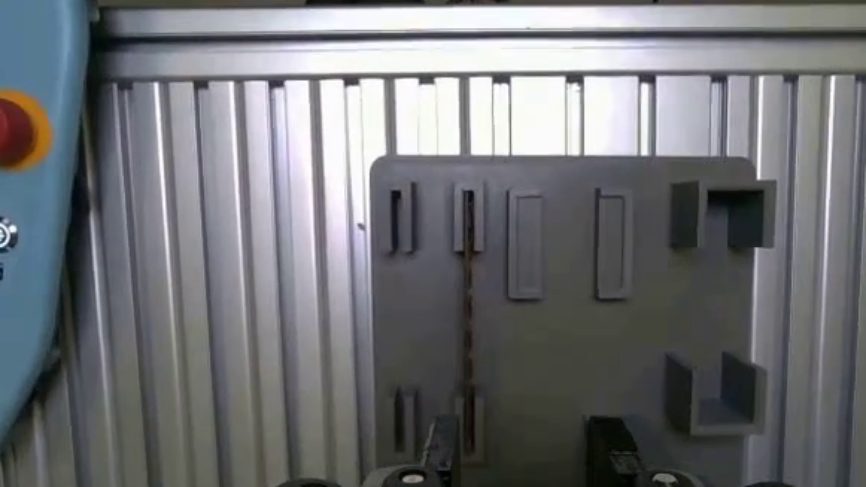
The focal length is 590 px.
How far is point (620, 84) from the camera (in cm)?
31.5
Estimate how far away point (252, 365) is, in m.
0.33
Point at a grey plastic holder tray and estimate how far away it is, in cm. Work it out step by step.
Pixel: (614, 259)
Edges: (376, 349), (747, 349)
Apparent size = 747 - 376 = 371 px
True size ~ 20.5 cm
Depth = focal length * true size / apparent size = 590 * 20.5 / 371 = 32.6 cm
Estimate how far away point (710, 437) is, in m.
0.33
